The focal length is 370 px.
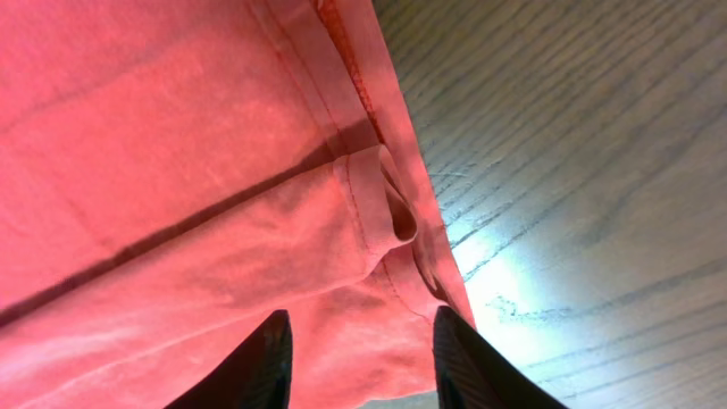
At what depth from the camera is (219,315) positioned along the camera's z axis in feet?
0.559

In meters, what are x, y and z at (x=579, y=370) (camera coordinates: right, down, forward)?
(0.112, 0.086, 0.187)

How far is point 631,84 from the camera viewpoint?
0.428 ft

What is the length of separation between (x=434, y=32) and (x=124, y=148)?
0.419ft

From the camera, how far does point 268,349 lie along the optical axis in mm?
72

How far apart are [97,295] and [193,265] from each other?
5.1cm

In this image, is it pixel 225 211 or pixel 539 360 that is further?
pixel 539 360

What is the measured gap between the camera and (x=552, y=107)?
13.5 centimetres

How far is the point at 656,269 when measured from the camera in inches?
6.34

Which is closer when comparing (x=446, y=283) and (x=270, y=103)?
(x=270, y=103)

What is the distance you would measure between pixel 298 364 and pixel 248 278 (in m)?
0.054

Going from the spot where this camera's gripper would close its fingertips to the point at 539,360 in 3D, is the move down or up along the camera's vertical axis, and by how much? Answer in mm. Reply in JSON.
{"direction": "down", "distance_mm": 45}

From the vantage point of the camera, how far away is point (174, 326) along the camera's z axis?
17.4 cm

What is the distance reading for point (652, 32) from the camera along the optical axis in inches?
4.86

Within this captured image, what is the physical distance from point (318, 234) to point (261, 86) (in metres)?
0.061

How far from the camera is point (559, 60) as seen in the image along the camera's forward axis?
0.421 ft

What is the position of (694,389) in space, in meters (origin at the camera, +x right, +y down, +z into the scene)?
(0.172, 0.096, 0.189)

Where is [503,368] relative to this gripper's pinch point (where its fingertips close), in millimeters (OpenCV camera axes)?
(25, -6, -31)

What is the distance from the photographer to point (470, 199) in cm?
15.1

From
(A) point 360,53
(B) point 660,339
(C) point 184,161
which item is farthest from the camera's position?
(B) point 660,339

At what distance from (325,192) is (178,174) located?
0.062 metres

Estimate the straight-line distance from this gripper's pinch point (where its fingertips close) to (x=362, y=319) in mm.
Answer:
78

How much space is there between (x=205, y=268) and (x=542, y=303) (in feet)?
0.507

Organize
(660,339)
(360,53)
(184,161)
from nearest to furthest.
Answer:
(360,53) < (184,161) < (660,339)

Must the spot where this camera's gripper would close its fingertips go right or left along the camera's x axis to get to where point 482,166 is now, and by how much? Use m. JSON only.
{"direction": "right", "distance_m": 0.048}

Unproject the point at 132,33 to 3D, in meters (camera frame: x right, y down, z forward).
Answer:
(-0.081, -0.060, 0.130)
